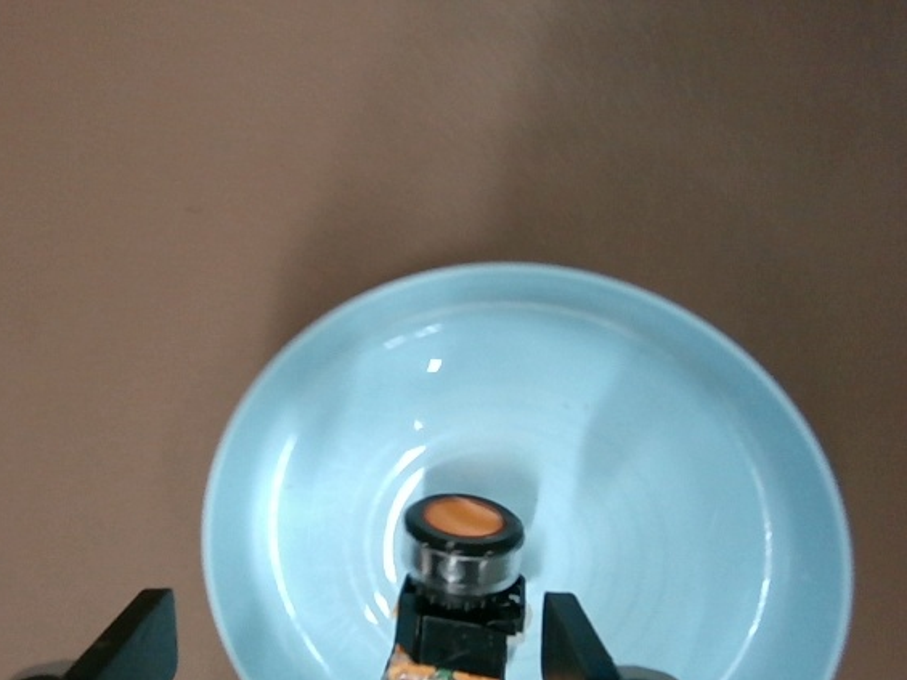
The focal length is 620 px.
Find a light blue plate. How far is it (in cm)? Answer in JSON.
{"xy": [554, 387], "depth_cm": 18.1}
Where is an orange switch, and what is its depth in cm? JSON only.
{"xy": [461, 616], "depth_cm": 17.5}
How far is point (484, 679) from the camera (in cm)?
17.6
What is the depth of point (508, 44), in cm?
17.2
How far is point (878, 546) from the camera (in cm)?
18.1
